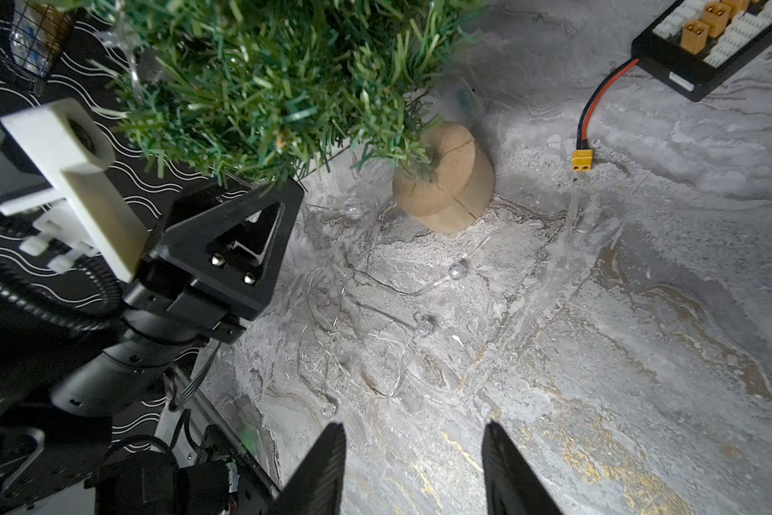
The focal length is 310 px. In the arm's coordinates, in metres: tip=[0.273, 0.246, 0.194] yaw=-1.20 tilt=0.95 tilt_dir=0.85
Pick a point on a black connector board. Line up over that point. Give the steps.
Black connector board: pixel (691, 73)
Spot straight below the gripper: (547, 408)
Gap right in the picture: about 0.133 m
Gap up in the picture: about 0.216 m
Picture right, in the arm's axes = (cos(yaw), sin(yaw)) = (cos(-1.20), sin(-1.20)) = (0.362, -0.932)
Picture up, in the arm's axes = (-sin(yaw), cos(yaw)) = (0.932, 0.362)
Move = gap right * picture right + gap up * picture up = 0.133 * (0.362, -0.932) + 0.216 * (0.932, 0.362) = (0.249, -0.046) m
Goal = tip + move = (0.273, 0.246) + (0.249, -0.046) = (0.522, 0.200) m
Length of the move = sqrt(0.249^2 + (-0.046)^2) = 0.253 m
Lined up already (within 0.02 m)? 0.253 >= 0.02, so no
